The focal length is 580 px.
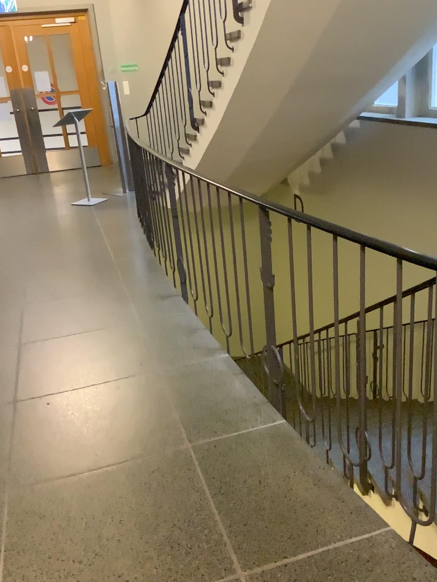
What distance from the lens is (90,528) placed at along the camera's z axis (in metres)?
1.95

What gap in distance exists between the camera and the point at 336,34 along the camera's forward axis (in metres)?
3.73

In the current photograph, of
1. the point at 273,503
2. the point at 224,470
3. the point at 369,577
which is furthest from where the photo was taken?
the point at 224,470

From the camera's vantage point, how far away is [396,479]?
2.19 metres

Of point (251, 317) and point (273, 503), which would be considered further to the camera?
point (251, 317)

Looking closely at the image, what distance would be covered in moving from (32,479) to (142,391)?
27.2 inches

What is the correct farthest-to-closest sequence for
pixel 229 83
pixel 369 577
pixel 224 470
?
1. pixel 229 83
2. pixel 224 470
3. pixel 369 577

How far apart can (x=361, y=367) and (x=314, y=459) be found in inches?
18.8

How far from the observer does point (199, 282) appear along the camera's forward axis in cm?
329

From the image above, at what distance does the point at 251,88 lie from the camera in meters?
4.48

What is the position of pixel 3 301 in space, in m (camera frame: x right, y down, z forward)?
(-1.50, 0.07, 4.09)

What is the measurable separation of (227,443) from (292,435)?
265mm

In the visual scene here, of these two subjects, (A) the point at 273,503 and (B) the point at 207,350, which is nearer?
(A) the point at 273,503

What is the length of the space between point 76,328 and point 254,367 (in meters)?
1.23

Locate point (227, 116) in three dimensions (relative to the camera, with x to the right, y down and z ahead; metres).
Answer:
(0.07, -1.49, 4.92)

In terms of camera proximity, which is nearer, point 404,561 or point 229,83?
point 404,561

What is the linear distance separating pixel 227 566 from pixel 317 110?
3949 mm

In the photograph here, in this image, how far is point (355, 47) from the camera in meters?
3.93

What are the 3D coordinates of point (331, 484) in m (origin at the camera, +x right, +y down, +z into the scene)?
(0.39, 0.68, 2.03)

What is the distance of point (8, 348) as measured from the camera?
3.36 metres

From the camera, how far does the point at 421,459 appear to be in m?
2.17

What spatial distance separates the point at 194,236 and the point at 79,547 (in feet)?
5.90

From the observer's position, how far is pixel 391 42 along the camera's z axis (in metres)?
3.96
